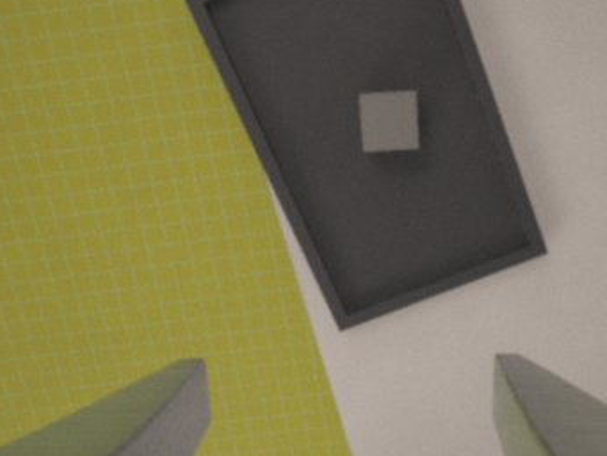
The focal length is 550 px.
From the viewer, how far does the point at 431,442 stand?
1.103ft

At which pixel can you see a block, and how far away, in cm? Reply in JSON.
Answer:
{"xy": [388, 120], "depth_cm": 26.0}

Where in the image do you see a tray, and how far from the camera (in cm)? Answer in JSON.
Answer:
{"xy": [305, 114], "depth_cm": 29.2}

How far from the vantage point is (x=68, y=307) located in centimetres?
34.6

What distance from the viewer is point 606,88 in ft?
0.88

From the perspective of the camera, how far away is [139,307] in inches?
13.36

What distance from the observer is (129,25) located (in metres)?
0.30

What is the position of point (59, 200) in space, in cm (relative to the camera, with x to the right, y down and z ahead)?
(-13.1, -1.5, 32.9)

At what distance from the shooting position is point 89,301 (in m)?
0.34

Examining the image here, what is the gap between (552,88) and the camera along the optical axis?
0.889 feet

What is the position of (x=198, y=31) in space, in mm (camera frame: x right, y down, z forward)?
(-52, -101, 293)

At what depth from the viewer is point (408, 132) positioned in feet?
0.85
